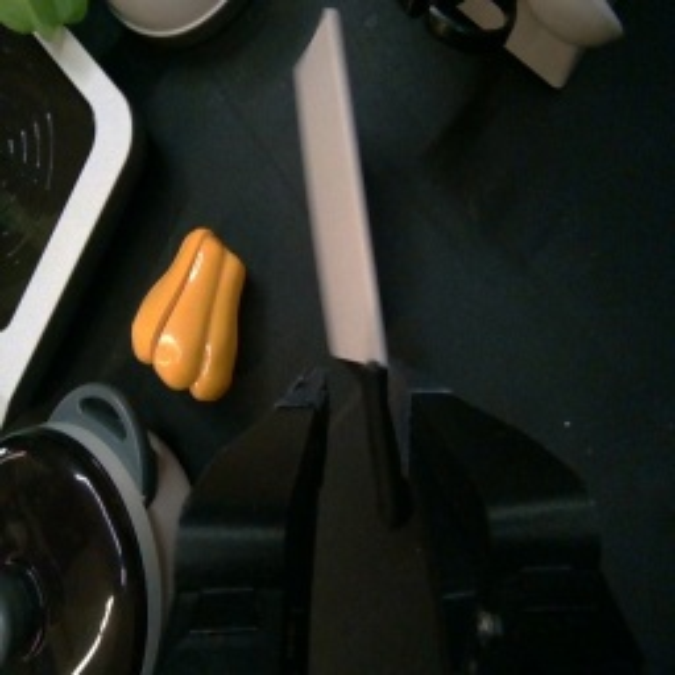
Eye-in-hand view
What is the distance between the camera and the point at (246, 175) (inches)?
Its depth is about 8.7 inches.
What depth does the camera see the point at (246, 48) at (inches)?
Its depth is about 8.7 inches.
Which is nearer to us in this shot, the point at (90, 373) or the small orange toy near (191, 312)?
the small orange toy near (191, 312)
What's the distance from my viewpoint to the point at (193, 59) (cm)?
I'd estimate 22.9 centimetres.
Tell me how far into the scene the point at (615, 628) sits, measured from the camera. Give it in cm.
The depth is 6.5 centimetres.
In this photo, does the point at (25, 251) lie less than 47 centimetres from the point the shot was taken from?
Yes
